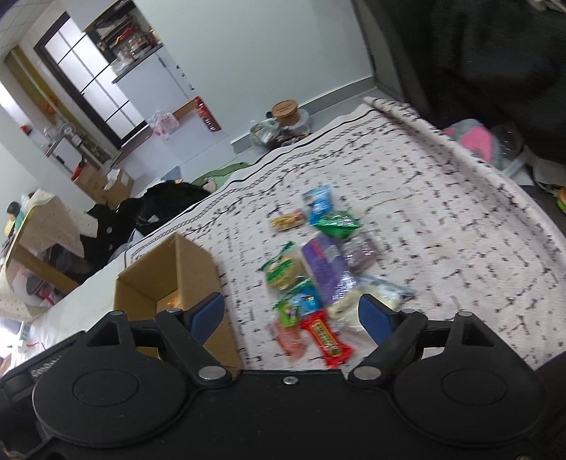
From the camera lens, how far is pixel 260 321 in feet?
1.07

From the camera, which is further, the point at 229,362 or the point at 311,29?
the point at 311,29

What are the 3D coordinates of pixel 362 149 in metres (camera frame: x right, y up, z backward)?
(0.115, 0.135, -0.404)

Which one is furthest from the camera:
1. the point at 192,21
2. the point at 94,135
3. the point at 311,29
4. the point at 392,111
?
the point at 94,135

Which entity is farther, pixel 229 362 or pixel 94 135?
pixel 94 135

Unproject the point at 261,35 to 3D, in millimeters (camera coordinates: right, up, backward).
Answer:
(-138, 929, -984)

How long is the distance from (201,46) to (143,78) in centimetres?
134.6

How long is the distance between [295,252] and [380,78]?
1335 mm

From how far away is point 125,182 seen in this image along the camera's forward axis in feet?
5.63

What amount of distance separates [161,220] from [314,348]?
3.121 feet

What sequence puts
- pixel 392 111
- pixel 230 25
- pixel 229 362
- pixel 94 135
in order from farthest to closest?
pixel 94 135
pixel 230 25
pixel 392 111
pixel 229 362

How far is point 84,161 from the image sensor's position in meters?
1.49

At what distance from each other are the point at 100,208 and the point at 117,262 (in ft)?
3.29

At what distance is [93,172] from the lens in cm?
157.2

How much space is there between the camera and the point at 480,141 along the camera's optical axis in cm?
27.5

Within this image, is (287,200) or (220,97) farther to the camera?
(220,97)

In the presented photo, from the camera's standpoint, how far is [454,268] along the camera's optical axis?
24.9 cm

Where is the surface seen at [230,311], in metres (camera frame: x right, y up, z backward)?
(-0.085, -0.110, -0.351)

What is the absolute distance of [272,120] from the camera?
1234 mm

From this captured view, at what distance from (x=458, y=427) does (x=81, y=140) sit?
10.995ft

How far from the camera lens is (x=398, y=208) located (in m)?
0.32

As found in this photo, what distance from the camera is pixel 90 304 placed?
512 millimetres

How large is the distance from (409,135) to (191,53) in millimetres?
1114
